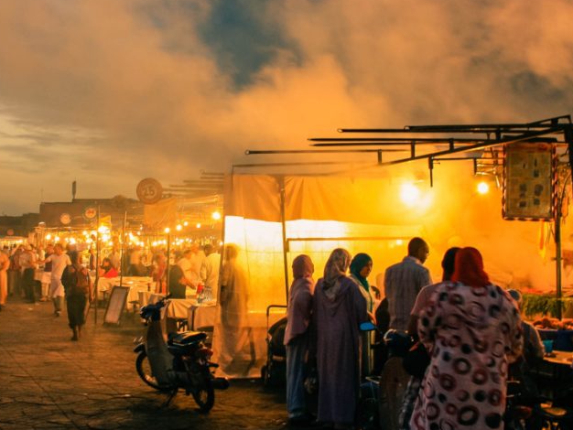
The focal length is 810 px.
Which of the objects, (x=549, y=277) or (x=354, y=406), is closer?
(x=354, y=406)

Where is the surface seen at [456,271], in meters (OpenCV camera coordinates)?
(1.12, 0.37, 5.44)

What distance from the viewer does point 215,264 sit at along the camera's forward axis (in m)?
17.9

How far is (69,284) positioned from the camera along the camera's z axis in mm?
18194

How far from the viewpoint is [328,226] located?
14.0 metres

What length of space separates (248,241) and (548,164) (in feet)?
16.0

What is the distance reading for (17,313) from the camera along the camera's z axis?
24855 mm

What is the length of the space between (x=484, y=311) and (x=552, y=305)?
398 inches

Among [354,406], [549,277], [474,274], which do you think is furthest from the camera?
[549,277]

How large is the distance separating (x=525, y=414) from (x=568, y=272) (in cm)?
1125

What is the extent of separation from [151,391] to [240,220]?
319 cm

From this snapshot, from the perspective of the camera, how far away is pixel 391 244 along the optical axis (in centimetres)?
1451

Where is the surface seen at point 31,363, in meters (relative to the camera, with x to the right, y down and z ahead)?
(-4.37, 2.55, 13.97)

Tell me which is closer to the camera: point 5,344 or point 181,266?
point 5,344

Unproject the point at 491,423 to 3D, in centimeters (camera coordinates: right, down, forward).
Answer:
(131, 133, 533)

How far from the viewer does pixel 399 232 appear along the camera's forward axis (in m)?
14.5

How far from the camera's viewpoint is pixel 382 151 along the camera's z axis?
13.5 m

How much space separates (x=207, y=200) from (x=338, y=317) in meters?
13.0

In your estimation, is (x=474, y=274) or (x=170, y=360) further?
(x=170, y=360)

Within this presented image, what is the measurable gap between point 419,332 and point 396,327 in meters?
3.99

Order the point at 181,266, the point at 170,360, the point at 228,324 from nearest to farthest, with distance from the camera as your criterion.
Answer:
the point at 170,360 < the point at 228,324 < the point at 181,266

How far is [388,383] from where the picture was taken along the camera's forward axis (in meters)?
7.51

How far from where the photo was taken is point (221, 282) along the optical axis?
13.0m
